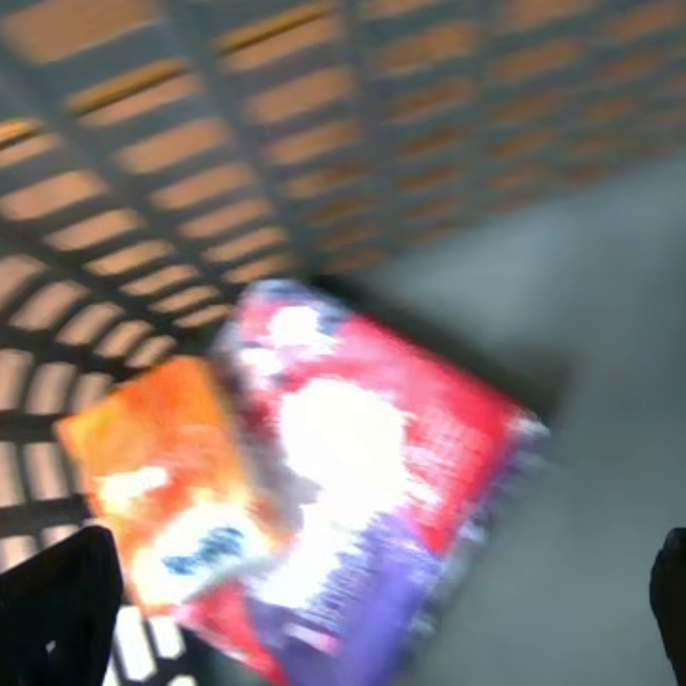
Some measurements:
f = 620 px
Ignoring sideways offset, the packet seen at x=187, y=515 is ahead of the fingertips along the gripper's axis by 88 mm.
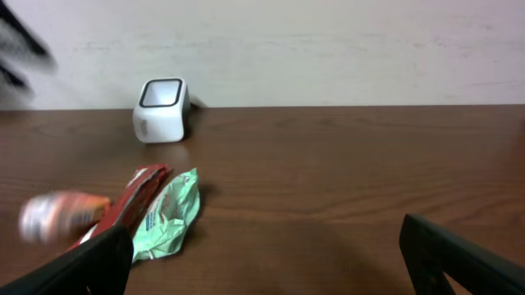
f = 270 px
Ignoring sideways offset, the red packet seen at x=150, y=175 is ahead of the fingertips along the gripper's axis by 238 mm.
